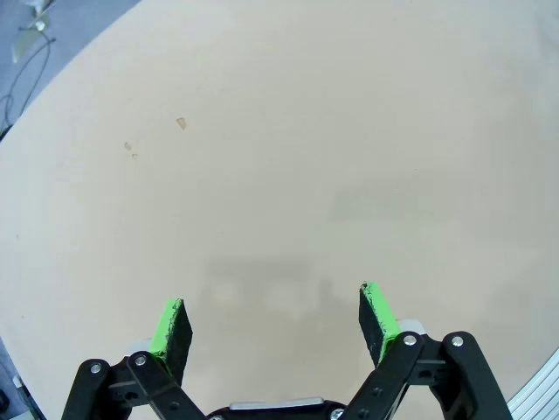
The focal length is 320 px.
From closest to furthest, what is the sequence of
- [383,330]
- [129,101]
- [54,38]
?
[383,330], [129,101], [54,38]

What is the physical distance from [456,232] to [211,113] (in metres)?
0.24

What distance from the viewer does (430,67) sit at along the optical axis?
250mm

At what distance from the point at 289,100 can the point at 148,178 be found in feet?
0.48

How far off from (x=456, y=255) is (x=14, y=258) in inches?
18.58

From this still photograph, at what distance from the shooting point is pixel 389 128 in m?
0.25

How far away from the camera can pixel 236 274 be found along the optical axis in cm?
25.4

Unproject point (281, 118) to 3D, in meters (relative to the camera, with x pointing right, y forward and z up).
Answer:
(0.002, 0.262, 0.081)

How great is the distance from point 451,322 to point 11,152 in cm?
52.8

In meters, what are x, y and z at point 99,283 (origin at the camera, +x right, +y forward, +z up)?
(-0.174, 0.268, -0.067)

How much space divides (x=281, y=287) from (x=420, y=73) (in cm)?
22.7

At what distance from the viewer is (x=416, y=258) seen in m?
0.24

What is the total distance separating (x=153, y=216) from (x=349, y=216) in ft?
0.56

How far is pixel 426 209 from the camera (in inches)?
9.46

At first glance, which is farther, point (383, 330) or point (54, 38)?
point (54, 38)

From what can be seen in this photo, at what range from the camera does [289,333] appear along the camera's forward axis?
9.60 inches

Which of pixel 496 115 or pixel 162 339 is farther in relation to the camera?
pixel 496 115

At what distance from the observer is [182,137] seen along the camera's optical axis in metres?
0.27

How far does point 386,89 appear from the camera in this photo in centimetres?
25.4

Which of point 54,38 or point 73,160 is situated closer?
point 73,160

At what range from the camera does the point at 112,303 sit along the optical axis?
0.27 m

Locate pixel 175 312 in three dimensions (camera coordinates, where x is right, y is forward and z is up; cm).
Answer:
(-4.1, 11.7, -3.9)

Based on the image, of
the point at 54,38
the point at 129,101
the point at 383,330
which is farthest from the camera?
the point at 54,38
